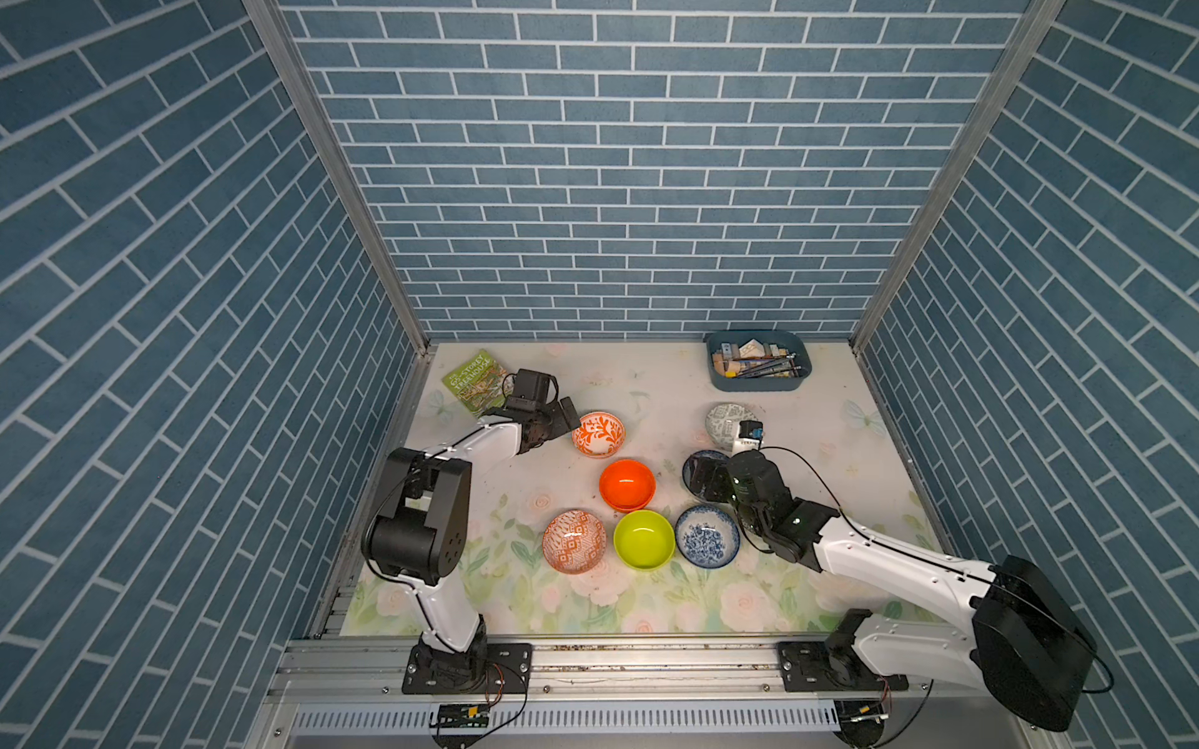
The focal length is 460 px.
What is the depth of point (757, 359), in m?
1.17
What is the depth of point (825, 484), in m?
0.77
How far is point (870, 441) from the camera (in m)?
1.04
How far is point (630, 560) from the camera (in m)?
0.83
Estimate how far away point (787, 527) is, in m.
0.63
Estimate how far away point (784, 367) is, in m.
1.15
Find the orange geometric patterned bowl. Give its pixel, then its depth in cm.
(574, 542), 87.9 cm
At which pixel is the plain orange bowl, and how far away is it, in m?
(627, 485), 0.931 m
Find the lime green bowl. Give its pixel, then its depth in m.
(644, 539), 0.884 m
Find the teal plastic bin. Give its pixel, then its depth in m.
(741, 361), 1.163 m
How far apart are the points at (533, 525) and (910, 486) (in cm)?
79.2
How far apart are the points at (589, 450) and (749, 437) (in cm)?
38.0
